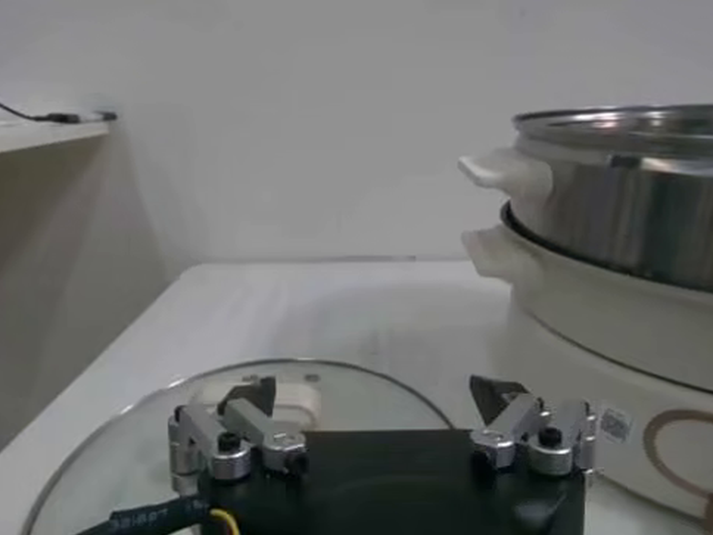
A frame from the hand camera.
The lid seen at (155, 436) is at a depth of 36.5 cm.
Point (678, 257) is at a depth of 23.8 cm.
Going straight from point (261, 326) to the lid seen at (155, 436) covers 18.4 cm.
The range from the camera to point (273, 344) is 49.5 cm.
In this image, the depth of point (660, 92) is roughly 61.9 cm.
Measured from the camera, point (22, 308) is 77.1 cm away.
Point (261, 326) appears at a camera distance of 53.0 cm.
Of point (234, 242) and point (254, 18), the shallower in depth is point (254, 18).
